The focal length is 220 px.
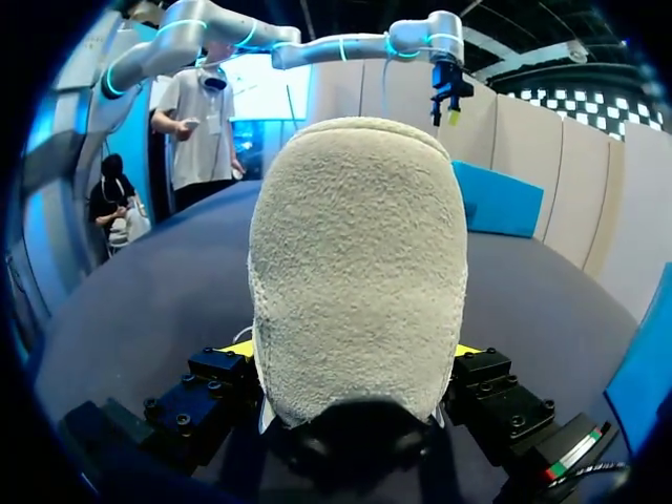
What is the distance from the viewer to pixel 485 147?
170.2cm

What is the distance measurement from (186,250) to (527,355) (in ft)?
1.412

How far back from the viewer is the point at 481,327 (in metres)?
0.172

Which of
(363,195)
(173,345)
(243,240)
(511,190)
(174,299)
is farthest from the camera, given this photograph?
(511,190)

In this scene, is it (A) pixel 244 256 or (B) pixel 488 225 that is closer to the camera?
(A) pixel 244 256

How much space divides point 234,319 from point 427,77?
2133 millimetres

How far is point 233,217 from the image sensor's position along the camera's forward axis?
0.402 metres

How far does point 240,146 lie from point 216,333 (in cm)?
224.2

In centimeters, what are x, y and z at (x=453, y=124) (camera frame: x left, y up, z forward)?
(-24.6, 32.3, 42.3)

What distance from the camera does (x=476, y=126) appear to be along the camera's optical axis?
1576 millimetres

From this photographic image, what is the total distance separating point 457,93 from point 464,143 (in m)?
1.608

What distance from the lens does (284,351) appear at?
58 millimetres

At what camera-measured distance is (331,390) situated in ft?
0.179

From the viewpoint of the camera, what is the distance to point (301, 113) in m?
1.587

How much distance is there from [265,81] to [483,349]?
211.2cm

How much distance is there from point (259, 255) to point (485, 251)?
0.381 meters

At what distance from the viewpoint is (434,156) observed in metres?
0.057

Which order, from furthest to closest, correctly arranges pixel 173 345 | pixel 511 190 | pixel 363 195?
pixel 511 190
pixel 173 345
pixel 363 195

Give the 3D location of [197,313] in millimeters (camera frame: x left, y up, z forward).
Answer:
(137, -49, 160)

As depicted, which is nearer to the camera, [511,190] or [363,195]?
[363,195]

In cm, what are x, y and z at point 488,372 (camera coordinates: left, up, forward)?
(-5.1, -4.3, 6.3)

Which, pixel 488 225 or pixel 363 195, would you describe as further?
pixel 488 225

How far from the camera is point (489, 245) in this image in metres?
0.368
